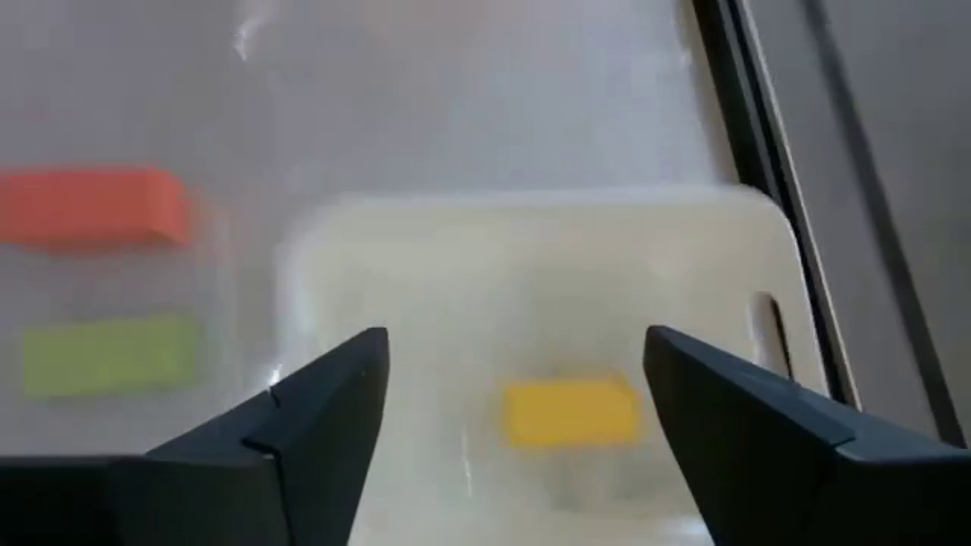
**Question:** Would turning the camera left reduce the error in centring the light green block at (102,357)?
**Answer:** Yes.

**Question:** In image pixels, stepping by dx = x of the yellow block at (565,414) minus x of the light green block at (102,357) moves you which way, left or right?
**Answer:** Right.

